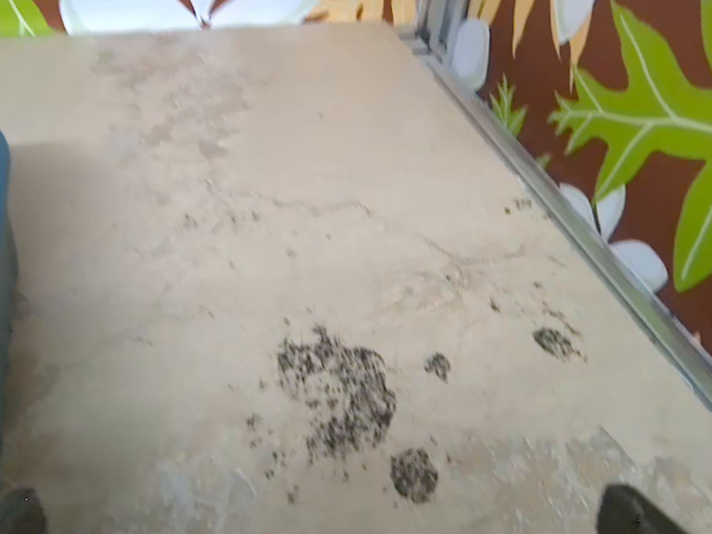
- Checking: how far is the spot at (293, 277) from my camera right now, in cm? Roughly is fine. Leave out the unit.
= 28
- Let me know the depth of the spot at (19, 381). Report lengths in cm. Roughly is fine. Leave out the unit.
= 22
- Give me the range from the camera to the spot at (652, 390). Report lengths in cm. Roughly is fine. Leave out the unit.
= 26
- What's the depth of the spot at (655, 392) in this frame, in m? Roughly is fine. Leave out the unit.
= 0.26
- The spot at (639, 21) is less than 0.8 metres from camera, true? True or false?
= True
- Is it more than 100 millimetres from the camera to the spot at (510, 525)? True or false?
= True
